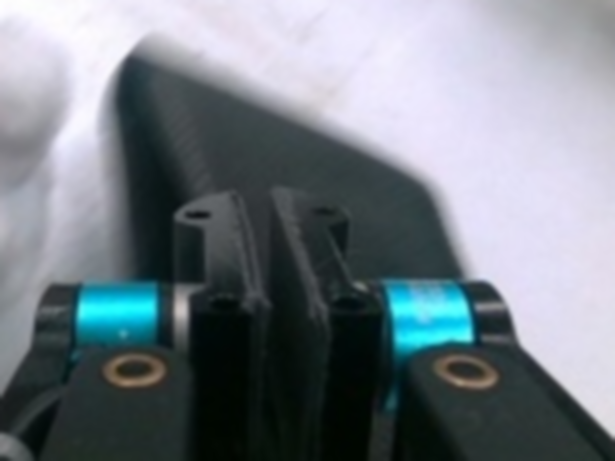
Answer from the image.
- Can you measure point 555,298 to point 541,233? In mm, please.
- 28 mm
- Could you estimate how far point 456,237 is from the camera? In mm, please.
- 234 mm
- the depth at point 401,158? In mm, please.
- 249 mm
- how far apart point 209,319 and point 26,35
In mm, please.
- 60 mm
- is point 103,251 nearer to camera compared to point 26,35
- no
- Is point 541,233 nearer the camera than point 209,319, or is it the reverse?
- point 209,319
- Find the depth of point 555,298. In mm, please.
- 238 mm
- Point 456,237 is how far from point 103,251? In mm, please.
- 113 mm
